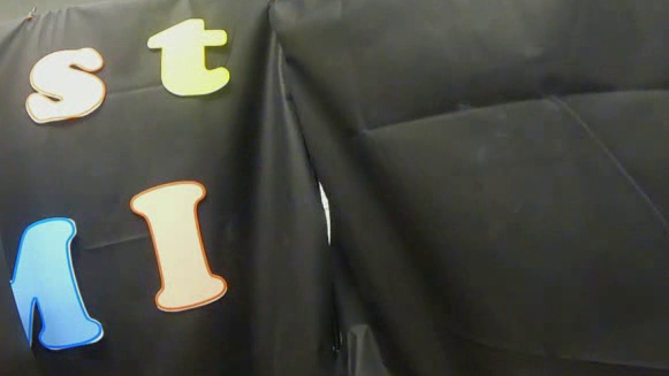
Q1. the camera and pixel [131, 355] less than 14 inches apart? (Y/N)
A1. N

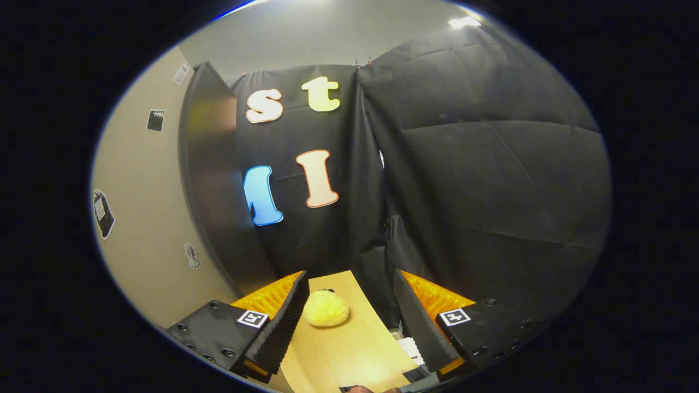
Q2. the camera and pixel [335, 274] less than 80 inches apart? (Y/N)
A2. Y

